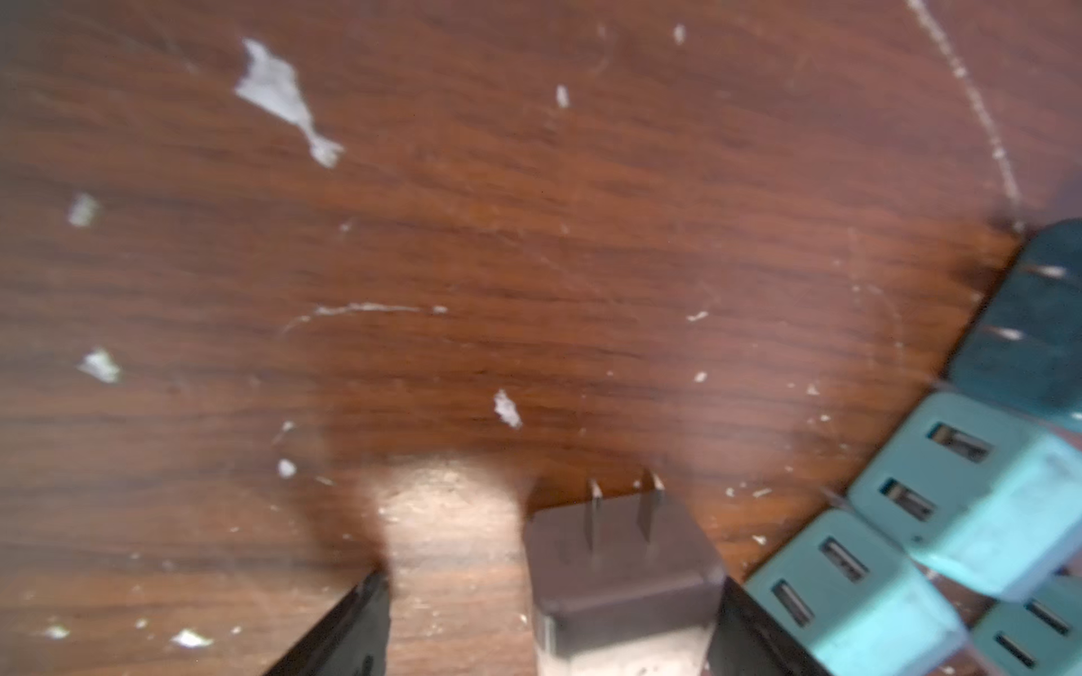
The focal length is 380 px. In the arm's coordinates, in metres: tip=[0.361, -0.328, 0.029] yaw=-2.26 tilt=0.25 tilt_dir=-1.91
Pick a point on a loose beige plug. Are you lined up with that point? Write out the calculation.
Loose beige plug: pixel (621, 562)
Where the gripper would land: (541, 566)
Gap right in the image ≈ 0.014 m
Gap up in the image ≈ 0.013 m
Image right, in the arm's axes = (cos(yaw), sin(yaw)) = (cos(-2.26), sin(-2.26)) = (-0.636, -0.772)
Image up, in the arm's axes = (-sin(yaw), cos(yaw)) = (0.772, -0.636)
Move = gap right · image right + gap up · image up = 0.014 · (-0.636, -0.772) + 0.013 · (0.772, -0.636) = (0.001, -0.019) m
Goal = tip + move = (0.361, -0.328) + (0.001, -0.019) = (0.362, -0.347) m
Distance to move = √(0.001² + (-0.019)²) = 0.019 m
Lined up (within 0.02 m)? 0.019 < 0.02, so yes
